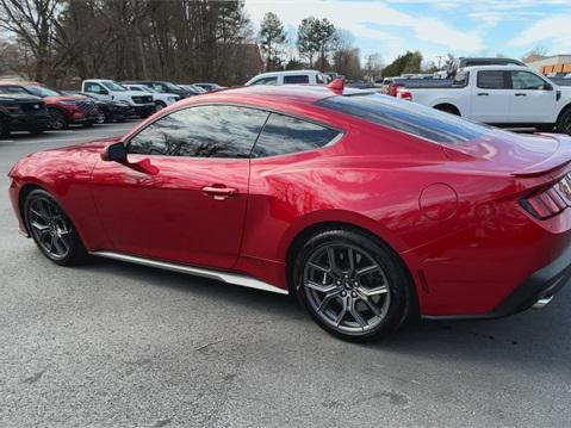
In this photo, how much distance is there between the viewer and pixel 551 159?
2761 millimetres

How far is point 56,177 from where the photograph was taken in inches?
163

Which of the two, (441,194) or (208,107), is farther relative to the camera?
(208,107)

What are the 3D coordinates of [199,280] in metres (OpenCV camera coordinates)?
(-0.69, 0.54, 4.01)

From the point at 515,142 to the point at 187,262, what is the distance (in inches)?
92.3

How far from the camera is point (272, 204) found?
9.85 feet

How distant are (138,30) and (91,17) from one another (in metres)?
3.91

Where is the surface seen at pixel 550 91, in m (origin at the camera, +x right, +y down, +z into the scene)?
(6.31, -2.93, 11.59)

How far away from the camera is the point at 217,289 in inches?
152

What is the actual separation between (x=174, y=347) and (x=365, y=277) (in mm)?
1235

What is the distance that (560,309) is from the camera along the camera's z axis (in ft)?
10.8

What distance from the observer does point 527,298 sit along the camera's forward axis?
2498 mm

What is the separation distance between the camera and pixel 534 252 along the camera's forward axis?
2429mm

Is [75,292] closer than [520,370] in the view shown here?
No

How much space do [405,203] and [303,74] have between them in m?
13.1

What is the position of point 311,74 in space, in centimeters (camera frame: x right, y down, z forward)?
(81, -426, 1511)

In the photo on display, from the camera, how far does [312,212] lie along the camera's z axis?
2.84 meters

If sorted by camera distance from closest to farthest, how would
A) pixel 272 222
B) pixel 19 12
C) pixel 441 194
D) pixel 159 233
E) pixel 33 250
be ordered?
1. pixel 441 194
2. pixel 272 222
3. pixel 159 233
4. pixel 33 250
5. pixel 19 12

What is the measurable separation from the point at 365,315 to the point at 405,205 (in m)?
0.76

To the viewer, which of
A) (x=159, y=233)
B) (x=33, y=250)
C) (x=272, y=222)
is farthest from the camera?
(x=33, y=250)

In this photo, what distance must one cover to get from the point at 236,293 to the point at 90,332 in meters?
1.04

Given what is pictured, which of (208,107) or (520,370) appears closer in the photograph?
(520,370)

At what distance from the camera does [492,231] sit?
2443 millimetres
